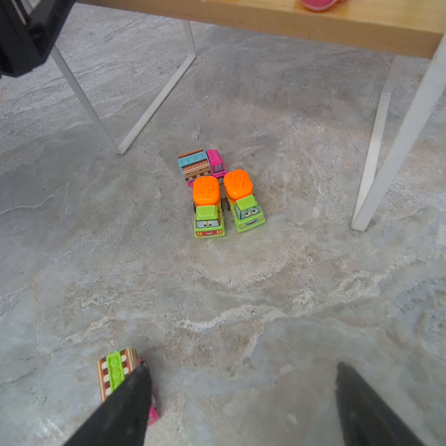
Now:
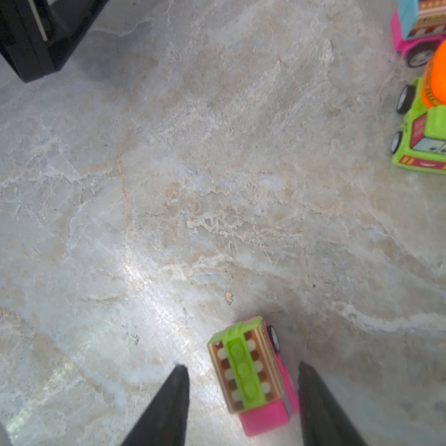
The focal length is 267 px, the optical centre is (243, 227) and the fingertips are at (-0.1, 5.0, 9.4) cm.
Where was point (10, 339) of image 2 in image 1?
out of view
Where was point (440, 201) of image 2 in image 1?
[224, 249]
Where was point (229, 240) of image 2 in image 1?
[110, 306]
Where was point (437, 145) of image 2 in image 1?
[205, 223]
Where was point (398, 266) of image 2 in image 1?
[210, 289]
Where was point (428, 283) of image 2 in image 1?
[226, 293]
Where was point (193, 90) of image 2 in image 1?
[83, 227]
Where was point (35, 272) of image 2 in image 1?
out of view
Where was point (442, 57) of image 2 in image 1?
[193, 188]
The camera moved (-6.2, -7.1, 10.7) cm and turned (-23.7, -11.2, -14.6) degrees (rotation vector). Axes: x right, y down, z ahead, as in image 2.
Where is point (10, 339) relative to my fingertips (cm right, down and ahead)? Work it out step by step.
Same point in image 1: out of view, so can't triangulate
Depth by eye ≈ 16.8 cm
Right of the camera ≈ -14.7 cm
Down from the camera ≈ 6.7 cm
Offset = (right, down, depth) − fingertips = (-14.7, 6.7, 16.8) − (-0.1, 5.0, 9.4) = (-14.6, 1.7, 7.4) cm
Would closing now pinch that exact spot? no
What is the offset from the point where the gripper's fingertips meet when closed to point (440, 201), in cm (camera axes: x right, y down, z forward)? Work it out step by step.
Same point in image 1: (224, 249)
Lens distortion: small
With the camera's turn undone = (224, 249) rotated by (23.7, 11.2, 14.6) degrees = (287, 137)
Parallax in x = 287 − 440 = -153 px
Pixels from centre = 287 − 243 = 44 px
Depth = (focal length × move right − pixels from centre × move ahead) / parallax = (267 × (-6.2) − 44 × 10.7) / (-153) = (-1655.4 − 470.8) / (-153) = -2126.2 / (-153) = 13.9 cm
Right of the camera = (x − centre x) × depth / focal length = (440 − 243) × 13.9 / 267 = 10.3 cm
Down from the camera = (y − centre y) × depth / focal length = (201 − 227) × 13.9 / 267 = -1.4 cm
Offset = (right, down, depth) − fingertips = (10.3, -1.4, 13.9) − (-0.1, 5.0, 9.4) = (10.4, -6.4, 4.5) cm
Would closing now pinch that exact spot? no
